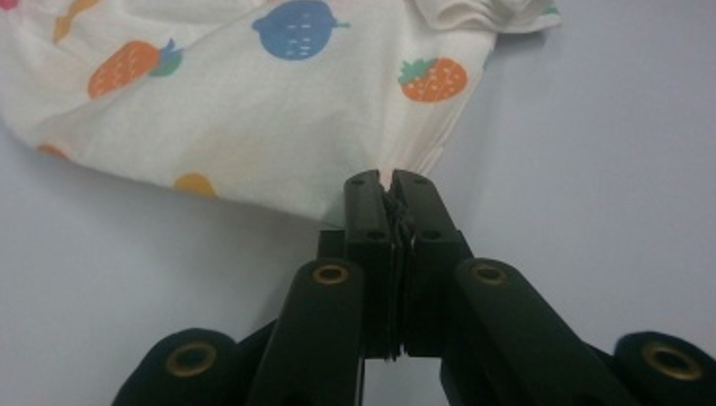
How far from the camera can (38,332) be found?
0.13m

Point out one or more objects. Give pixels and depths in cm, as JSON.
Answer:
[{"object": "printed cloth", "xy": [254, 84], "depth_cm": 13.7}]

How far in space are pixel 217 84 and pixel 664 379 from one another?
13.4cm

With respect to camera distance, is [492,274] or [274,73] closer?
[492,274]

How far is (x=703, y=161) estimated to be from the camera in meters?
0.16

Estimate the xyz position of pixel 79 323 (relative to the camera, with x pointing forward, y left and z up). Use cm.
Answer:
(13.5, 9.1, -3.9)

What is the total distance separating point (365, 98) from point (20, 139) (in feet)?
0.45

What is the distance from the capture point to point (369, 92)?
5.29 inches

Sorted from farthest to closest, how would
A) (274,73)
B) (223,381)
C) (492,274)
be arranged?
(274,73), (492,274), (223,381)

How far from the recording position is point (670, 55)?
183 millimetres

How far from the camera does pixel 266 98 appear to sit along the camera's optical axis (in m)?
0.14

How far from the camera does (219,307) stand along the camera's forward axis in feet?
0.45

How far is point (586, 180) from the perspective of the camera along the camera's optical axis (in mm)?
158

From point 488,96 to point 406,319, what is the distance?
0.12m

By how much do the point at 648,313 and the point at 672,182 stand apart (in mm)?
52

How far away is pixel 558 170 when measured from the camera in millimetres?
159

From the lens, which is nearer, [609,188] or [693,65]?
[609,188]

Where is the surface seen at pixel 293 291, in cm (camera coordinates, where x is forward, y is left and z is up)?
(6.9, 1.1, -1.4)
